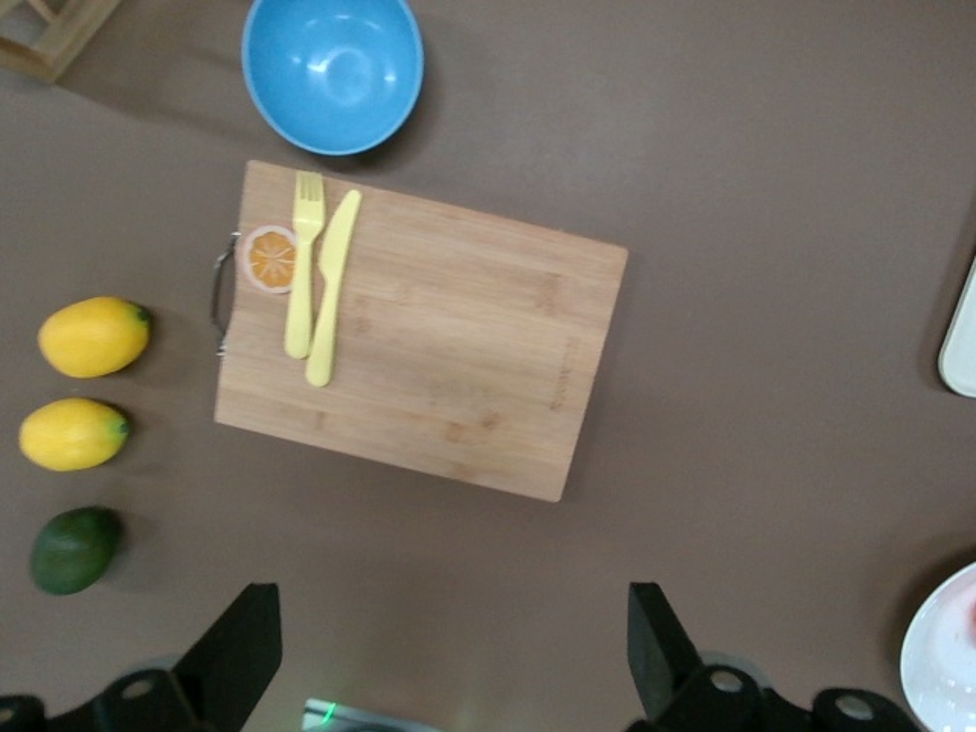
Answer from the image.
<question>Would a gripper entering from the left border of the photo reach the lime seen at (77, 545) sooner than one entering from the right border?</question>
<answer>yes</answer>
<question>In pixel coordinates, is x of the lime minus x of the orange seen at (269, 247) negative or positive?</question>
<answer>negative</answer>
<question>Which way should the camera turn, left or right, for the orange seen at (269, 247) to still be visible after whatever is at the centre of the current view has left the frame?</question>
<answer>left</answer>
